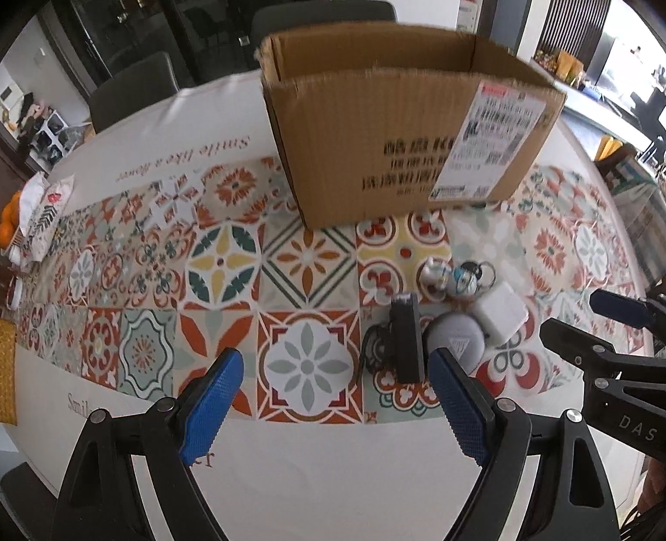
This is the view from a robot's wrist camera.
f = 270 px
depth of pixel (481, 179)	21 cm
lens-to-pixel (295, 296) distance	24 cm
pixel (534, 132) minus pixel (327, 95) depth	3 cm
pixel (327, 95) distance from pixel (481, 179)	17 cm
